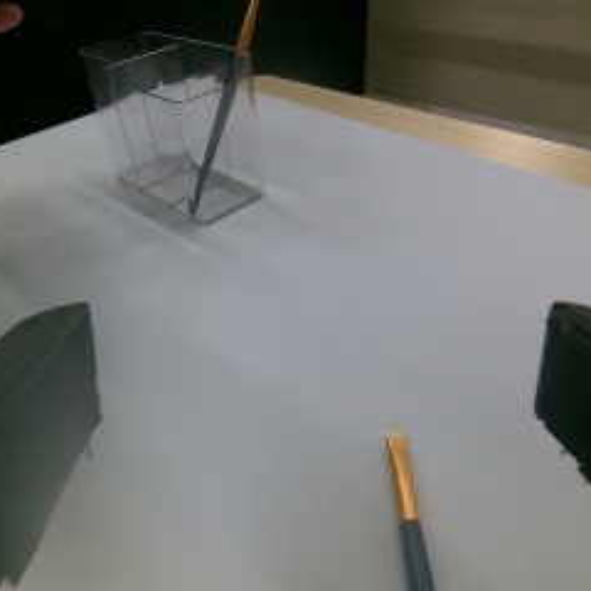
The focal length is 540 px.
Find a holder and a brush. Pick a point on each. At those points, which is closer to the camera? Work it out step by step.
Holder: pixel (173, 121), depth: about 32.6 cm
Brush: pixel (410, 506), depth: about 18.5 cm
Comparison: 18.5 < 32.6
Answer: brush
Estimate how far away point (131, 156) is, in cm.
39.2
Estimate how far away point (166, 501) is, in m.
0.204
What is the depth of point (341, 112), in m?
0.553
